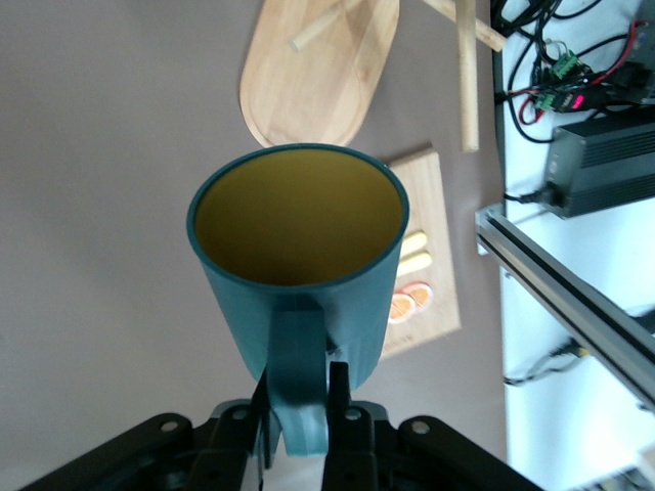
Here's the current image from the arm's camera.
Query: What's the actual width across the dark teal cup at pixel (x=297, y=225)? A rough figure will do.
Result: 71 millimetres.
Query: How long is the dark teal cup at pixel (x=297, y=225) at its longest point? A rough figure will do.
Result: 112 millimetres.
Query: Could you estimate how far the cutting board at pixel (x=308, y=92) is from the camera? A rough figure will do.
Result: 418 millimetres.
